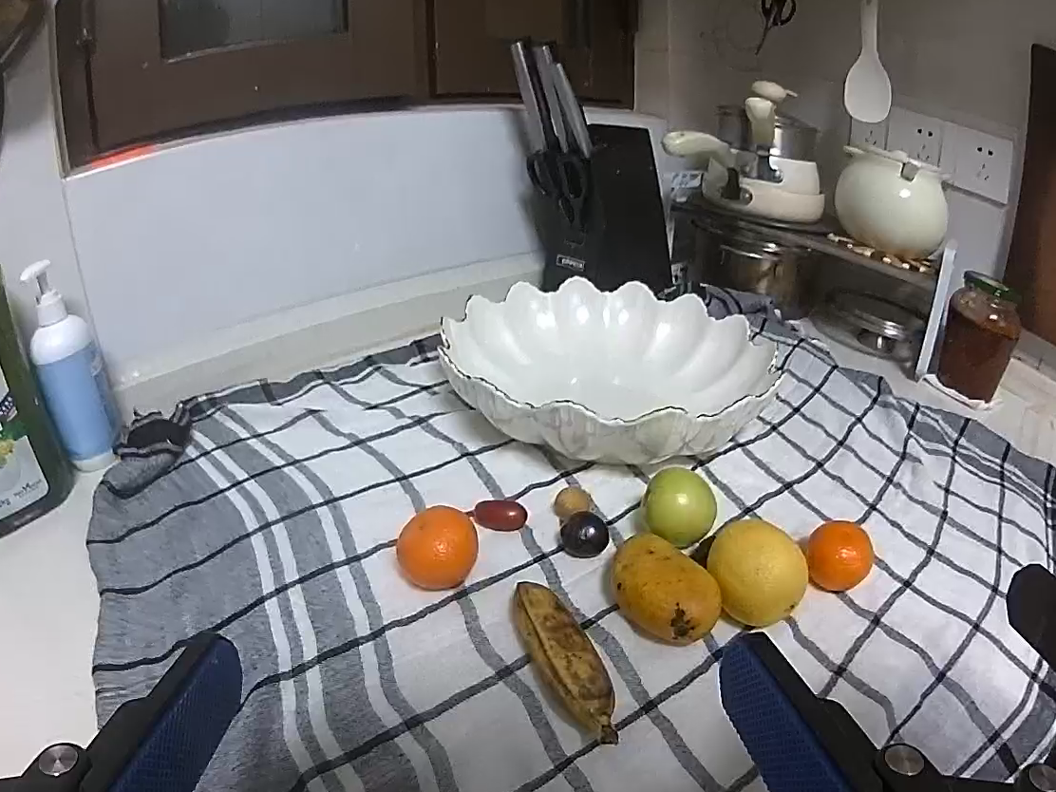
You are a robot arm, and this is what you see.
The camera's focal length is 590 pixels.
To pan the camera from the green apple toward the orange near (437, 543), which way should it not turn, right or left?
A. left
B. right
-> B
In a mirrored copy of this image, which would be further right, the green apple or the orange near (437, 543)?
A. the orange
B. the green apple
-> A
